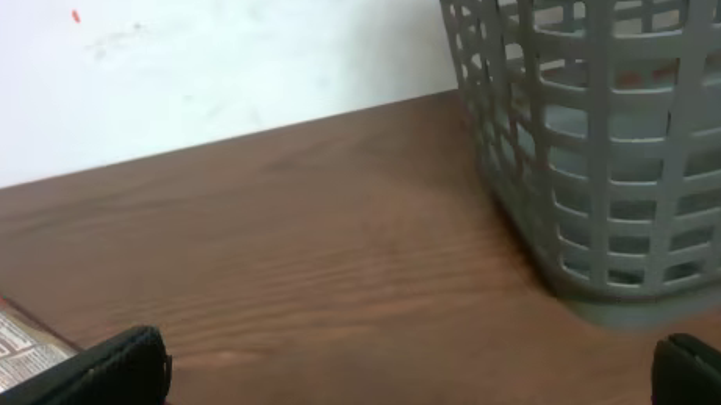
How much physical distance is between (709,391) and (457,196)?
1.180ft

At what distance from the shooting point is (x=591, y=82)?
0.591ft

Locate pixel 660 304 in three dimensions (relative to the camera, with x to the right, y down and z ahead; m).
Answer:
(0.169, 0.057, 0.272)

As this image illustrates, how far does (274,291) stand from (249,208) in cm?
12.5

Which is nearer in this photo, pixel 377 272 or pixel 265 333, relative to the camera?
pixel 265 333

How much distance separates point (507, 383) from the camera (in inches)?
10.76

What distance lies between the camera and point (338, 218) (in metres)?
0.437

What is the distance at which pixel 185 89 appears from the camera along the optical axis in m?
0.593

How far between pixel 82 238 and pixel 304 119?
267 millimetres

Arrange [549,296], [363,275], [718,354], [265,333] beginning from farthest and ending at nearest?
[363,275], [265,333], [549,296], [718,354]

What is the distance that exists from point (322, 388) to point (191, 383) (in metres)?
0.084

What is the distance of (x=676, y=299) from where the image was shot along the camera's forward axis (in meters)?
0.271

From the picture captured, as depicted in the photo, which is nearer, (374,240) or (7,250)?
(374,240)

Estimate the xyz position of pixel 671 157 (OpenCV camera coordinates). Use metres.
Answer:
(0.128, -0.018, 0.196)

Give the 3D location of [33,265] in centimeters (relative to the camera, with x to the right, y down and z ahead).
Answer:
(-28.2, 5.3, 47.0)

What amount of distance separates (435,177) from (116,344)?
389 mm

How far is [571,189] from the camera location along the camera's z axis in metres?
0.230

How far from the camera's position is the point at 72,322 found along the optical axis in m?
0.393

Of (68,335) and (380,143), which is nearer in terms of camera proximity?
(68,335)

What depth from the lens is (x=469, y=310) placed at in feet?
1.056

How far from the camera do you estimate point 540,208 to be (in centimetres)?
26.2

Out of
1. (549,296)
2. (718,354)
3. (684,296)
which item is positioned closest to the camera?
(718,354)

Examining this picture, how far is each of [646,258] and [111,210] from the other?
1.583 feet
